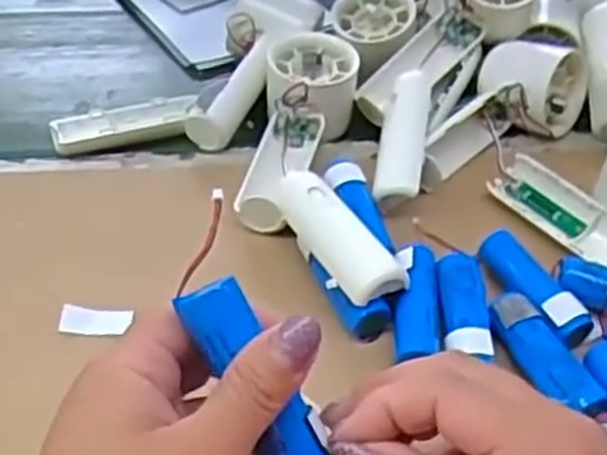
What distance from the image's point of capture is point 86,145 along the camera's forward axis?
0.53 meters

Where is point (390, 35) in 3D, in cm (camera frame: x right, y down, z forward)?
(5.8, -12.9, 57.5)

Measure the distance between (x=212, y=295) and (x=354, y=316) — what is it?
6.25 inches

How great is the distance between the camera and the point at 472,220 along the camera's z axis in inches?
19.56

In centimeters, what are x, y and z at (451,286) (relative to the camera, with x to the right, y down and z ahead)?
(7.7, 3.1, 44.4)

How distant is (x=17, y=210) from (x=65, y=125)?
0.244 ft

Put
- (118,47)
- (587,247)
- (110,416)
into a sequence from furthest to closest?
1. (118,47)
2. (587,247)
3. (110,416)

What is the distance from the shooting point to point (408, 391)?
0.897ft

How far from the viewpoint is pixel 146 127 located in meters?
0.54

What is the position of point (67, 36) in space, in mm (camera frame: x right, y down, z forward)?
(-177, -143, 640)

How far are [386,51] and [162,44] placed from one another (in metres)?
0.17

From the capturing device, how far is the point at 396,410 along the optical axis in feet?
0.90

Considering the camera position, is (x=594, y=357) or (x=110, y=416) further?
(x=594, y=357)

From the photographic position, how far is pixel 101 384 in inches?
10.48

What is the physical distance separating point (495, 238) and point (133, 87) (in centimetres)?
27.7

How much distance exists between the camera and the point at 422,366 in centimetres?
29.0

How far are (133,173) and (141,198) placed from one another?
26mm

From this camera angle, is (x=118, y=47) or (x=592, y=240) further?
(x=118, y=47)

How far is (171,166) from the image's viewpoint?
526mm

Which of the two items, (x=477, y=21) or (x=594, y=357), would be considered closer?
(x=594, y=357)

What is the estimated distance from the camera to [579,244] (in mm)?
492

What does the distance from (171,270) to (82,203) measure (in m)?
0.07

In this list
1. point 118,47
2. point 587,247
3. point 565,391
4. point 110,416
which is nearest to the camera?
point 110,416
